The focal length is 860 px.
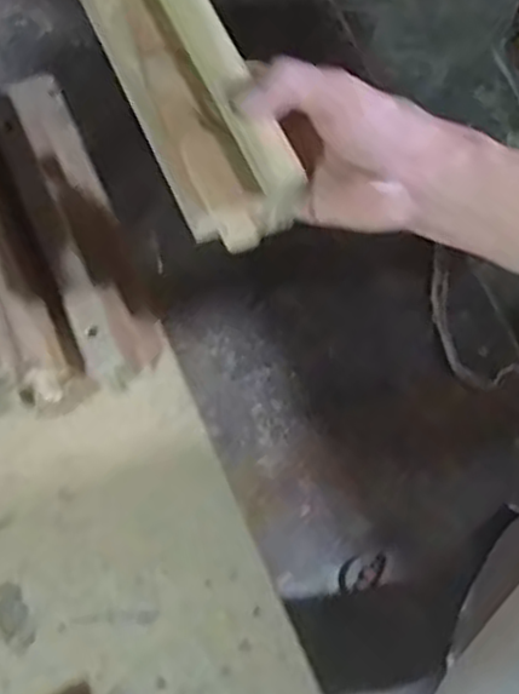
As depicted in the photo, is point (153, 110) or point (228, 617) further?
point (228, 617)

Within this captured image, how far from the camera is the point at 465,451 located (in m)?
1.428

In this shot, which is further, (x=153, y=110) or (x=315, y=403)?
(x=315, y=403)

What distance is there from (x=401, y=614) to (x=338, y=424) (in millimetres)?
316

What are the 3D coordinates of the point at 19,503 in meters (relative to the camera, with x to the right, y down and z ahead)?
(-0.157, 0.102, 0.566)

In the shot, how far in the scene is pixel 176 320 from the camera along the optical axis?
143.9 centimetres

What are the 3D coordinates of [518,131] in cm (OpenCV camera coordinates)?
(48.4, -40.3, 160.4)

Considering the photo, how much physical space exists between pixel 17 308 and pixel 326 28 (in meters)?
1.427

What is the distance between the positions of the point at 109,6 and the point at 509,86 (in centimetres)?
129.1

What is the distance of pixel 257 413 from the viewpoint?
1431 millimetres

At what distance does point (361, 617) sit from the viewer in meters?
1.317

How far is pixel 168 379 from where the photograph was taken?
58.6cm

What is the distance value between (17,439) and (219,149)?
25.6cm

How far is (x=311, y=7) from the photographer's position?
5.772ft

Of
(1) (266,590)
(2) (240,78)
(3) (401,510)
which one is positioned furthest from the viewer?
(3) (401,510)

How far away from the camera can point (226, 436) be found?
1.407m

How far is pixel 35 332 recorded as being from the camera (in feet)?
1.731

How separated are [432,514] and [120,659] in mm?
937

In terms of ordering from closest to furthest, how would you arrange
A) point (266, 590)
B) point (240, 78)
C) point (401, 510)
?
point (240, 78) → point (266, 590) → point (401, 510)

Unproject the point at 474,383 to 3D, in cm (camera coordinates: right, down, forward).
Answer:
(36.0, 6.1, 144.2)

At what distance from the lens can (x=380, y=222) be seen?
1.585 ft

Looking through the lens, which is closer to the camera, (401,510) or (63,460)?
(63,460)

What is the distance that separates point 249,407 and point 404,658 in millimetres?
453
